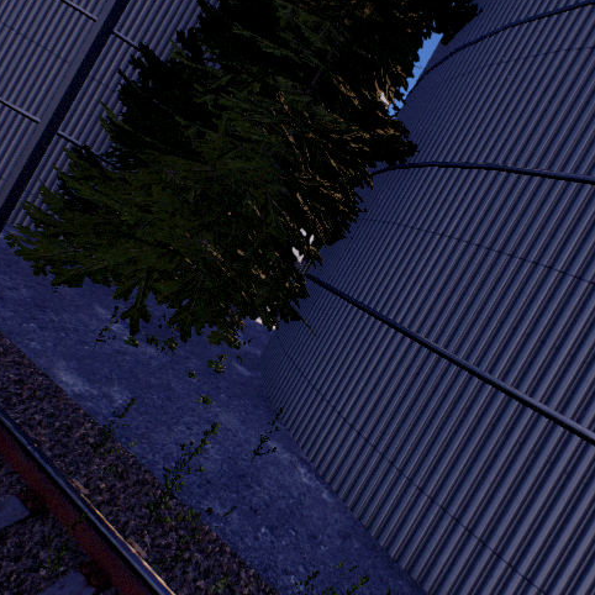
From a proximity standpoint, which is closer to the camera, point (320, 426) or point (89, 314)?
point (320, 426)

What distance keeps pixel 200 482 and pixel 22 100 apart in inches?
444

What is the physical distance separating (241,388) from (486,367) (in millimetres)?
5062

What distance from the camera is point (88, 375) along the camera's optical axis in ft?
19.1

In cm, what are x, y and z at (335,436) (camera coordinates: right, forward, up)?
(66, 674, -235)

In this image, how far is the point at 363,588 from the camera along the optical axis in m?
4.56

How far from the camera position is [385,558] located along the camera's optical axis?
534 centimetres

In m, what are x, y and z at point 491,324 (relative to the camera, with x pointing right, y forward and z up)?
(2.80, 5.53, -0.38)

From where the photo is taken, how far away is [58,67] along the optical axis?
10746 millimetres

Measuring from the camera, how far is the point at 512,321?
210 inches

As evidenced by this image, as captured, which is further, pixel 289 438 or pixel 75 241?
pixel 75 241

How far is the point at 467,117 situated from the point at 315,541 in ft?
24.6

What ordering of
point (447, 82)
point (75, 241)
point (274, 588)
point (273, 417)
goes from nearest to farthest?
1. point (274, 588)
2. point (273, 417)
3. point (447, 82)
4. point (75, 241)

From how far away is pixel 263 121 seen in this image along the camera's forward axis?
754cm

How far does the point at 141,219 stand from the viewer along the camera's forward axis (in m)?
8.91

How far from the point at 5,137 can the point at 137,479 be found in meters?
10.9

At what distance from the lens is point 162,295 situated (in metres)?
8.48

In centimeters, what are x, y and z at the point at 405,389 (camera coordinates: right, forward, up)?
(170, 612, -143)

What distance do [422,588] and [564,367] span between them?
11.2 feet

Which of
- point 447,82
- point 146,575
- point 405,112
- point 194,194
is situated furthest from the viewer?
point 405,112

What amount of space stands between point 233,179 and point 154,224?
2.28m

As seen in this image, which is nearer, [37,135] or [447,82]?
[37,135]

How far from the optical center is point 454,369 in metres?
5.68
